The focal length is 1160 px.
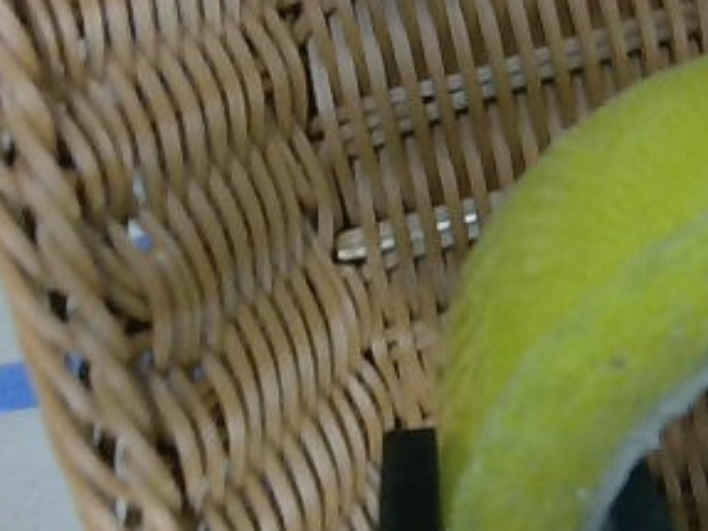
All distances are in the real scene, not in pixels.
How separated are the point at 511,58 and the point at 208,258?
6.8 cm

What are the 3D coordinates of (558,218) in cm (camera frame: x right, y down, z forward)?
(2.5, -0.6, 14.2)

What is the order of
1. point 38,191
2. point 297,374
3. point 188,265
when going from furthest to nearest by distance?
point 297,374 > point 188,265 > point 38,191

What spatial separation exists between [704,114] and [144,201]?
0.289 feet

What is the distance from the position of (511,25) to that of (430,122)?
0.93 inches

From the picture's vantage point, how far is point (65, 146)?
173 mm

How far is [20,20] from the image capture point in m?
0.169

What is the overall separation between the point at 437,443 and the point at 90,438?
0.193 ft

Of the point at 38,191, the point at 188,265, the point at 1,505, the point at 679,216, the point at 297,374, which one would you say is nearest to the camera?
the point at 679,216

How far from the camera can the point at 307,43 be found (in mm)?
216

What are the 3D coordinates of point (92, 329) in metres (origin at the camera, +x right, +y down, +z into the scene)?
(-0.039, 0.009, 0.174)

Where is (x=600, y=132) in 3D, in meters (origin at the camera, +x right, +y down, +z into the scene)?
(0.033, -0.018, 0.154)

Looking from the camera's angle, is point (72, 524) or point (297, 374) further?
point (72, 524)

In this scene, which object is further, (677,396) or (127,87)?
(127,87)

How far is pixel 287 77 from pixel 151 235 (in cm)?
4.5

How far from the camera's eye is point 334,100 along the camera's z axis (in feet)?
0.716

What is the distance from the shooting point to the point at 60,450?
177 mm

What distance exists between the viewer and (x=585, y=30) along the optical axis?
0.212 meters

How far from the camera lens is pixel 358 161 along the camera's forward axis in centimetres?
22.1

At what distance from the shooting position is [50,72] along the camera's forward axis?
0.172m

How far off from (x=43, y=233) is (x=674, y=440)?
0.432ft

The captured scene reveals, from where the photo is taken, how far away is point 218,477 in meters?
0.191

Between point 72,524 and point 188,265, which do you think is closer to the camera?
point 188,265
